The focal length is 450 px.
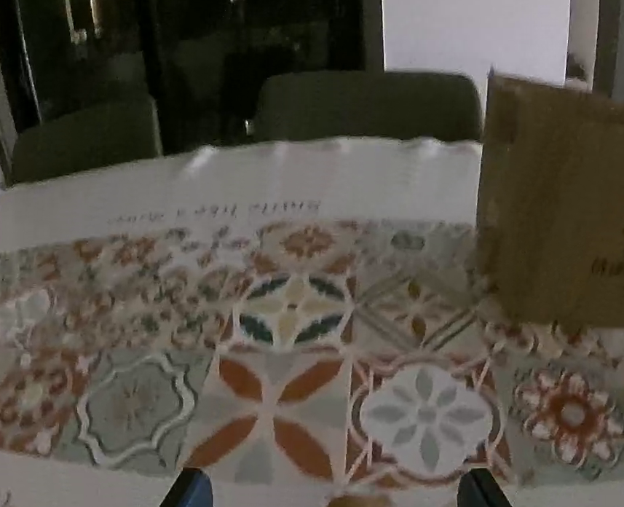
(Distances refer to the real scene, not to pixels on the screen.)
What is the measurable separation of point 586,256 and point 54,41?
1911 mm

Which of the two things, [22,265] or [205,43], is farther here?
[205,43]

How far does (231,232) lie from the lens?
1.449 feet

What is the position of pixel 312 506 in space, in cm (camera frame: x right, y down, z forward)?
(-0.1, 11.7, 18.5)

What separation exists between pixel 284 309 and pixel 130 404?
128mm

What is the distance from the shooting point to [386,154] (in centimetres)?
62.1

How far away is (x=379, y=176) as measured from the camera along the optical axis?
541 mm

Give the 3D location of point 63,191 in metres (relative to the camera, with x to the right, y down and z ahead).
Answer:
(-0.421, -0.128, 0.683)

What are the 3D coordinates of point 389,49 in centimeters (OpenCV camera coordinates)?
(22.3, -64.2, 127.5)

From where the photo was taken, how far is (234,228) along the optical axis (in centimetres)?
44.8

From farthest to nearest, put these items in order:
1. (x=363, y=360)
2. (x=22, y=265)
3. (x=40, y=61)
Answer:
(x=40, y=61) > (x=22, y=265) > (x=363, y=360)

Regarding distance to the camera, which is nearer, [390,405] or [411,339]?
[390,405]

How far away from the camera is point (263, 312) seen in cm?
32.2

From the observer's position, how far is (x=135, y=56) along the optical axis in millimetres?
1457

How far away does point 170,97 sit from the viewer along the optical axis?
1.525 m

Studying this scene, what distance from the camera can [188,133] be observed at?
1.590 meters

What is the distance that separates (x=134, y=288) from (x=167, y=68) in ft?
4.460

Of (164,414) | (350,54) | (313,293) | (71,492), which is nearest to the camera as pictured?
(71,492)

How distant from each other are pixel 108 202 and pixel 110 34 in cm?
123.6

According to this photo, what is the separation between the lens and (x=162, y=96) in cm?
152.8

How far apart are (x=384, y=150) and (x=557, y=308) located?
0.414m

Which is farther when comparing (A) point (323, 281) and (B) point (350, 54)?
(B) point (350, 54)

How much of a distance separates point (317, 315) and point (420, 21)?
48.25 inches
